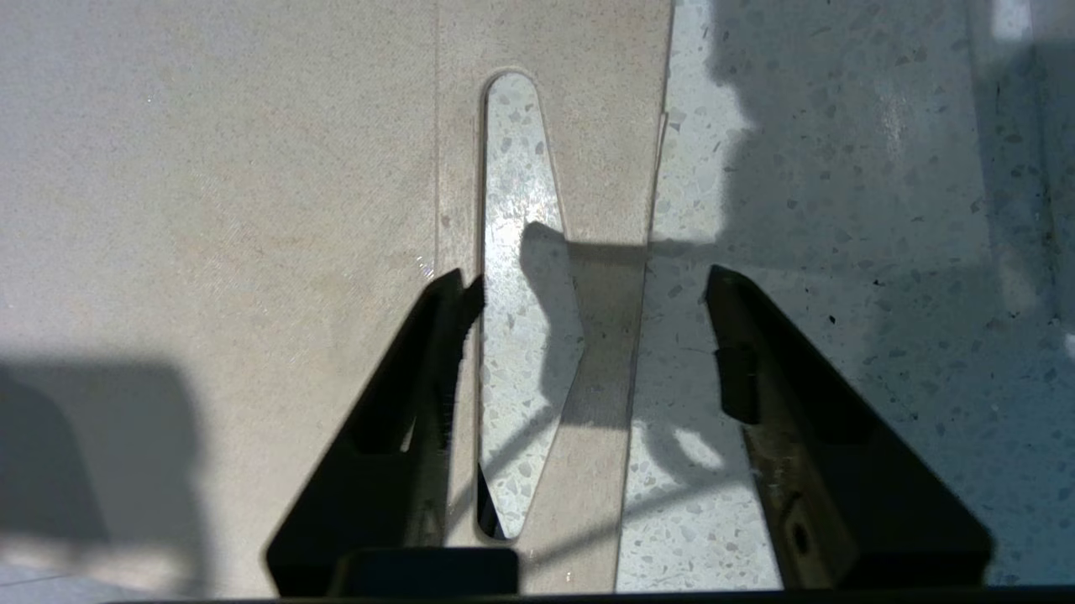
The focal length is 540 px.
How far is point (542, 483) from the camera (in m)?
0.18
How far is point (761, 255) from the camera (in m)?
0.15
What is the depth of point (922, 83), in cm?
13.4
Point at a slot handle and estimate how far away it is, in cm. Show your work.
Pixel: (516, 276)
Opposite edges: (529, 504), (535, 89)
Apparent size = √((535 - 529)² + (504 - 89)²) = 415 px
Physical size ≈ 13.0 cm
Depth = focal length × physical size / apparent size = 540 × 13.0 / 415 = 16.9 cm
